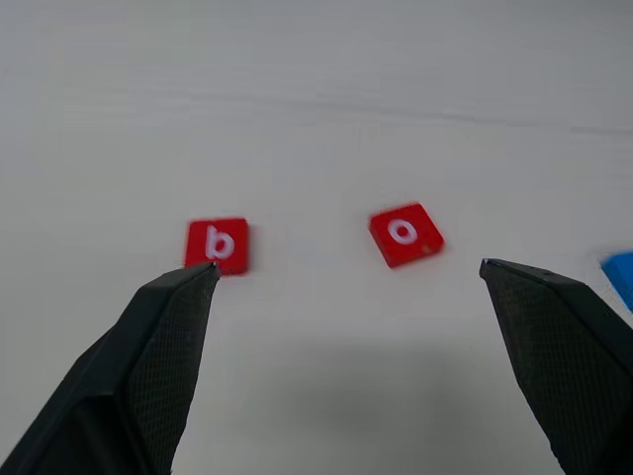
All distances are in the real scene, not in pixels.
<question>Say how far the spot at pixel (163, 381) is from the spot at pixel (184, 395). Round it.</question>
<answer>0.01 metres.</answer>
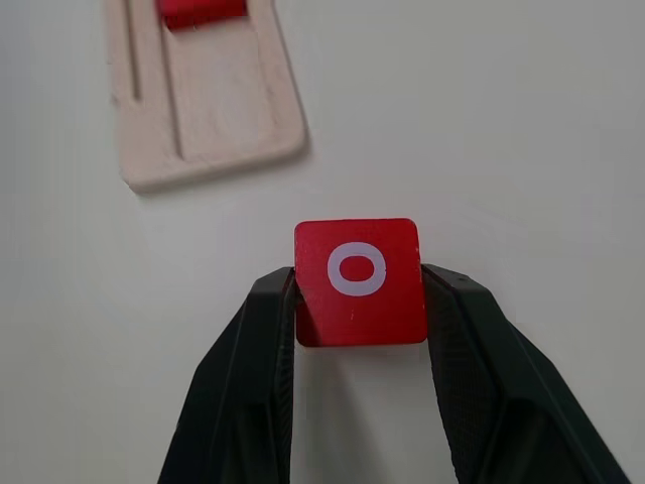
<question>Say how far the spot at pixel (480, 467) is from the spot at pixel (325, 374). Round it.</question>
<answer>0.05 metres.</answer>
